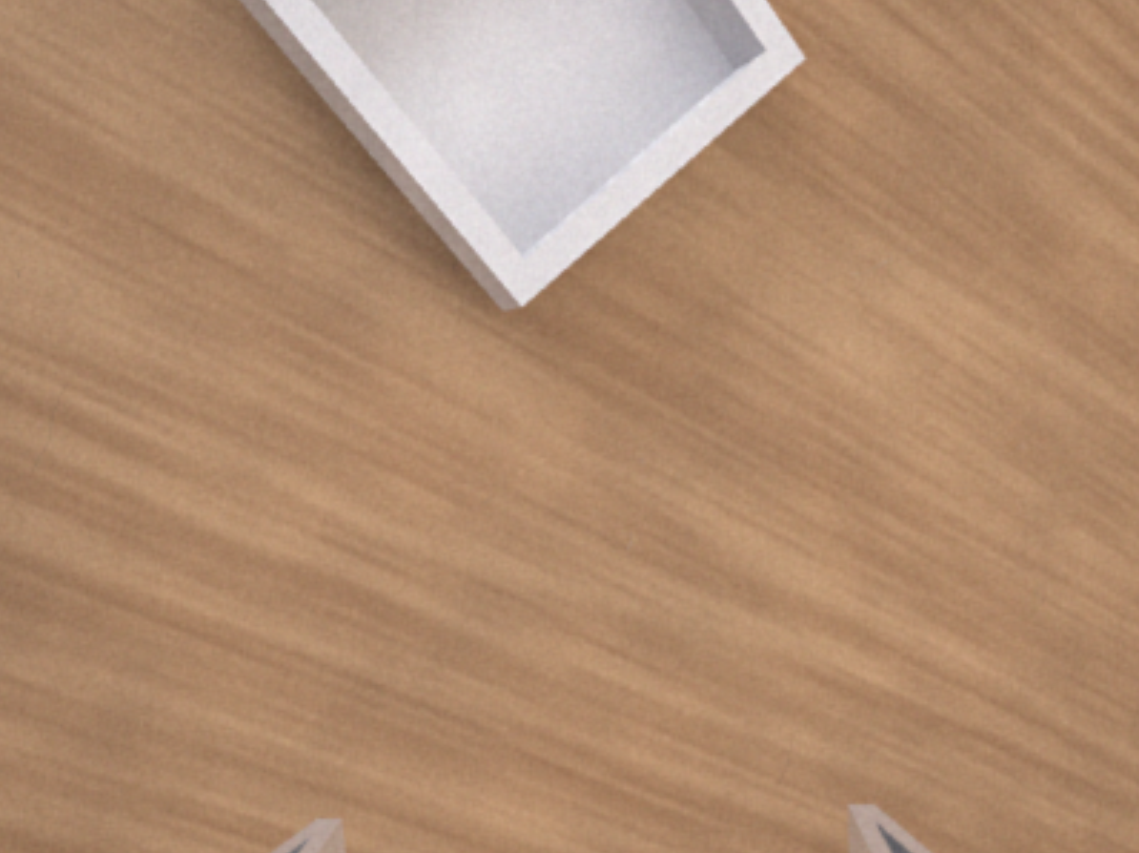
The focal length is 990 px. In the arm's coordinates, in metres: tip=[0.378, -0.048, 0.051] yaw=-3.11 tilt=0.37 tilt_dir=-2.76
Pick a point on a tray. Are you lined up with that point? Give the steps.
Tray: at (507, 4)
Where the gripper would land: (467, 639)
Error right in the image ≈ 0.017 m
Error up in the image ≈ 0.152 m
Image right, in the arm's axes = (cos(yaw), sin(yaw)) = (cos(-3.11), sin(-3.11)) = (-1.000, -0.032)
Image up, in the arm's axes = (-sin(yaw), cos(yaw)) = (0.032, -1.000)
Move = error right × image right + error up × image up = 0.017 × (-1.000, -0.032) + 0.152 × (0.032, -1.000) = (-0.012, -0.153) m
Goal = tip + move = (0.378, -0.048) + (-0.012, -0.153) = (0.366, -0.201) m
Length of the move = √((-0.012)² + (-0.153)²) = 0.153 m
Lined up (within 0.02 m)? 0.153 ≥ 0.02, so no
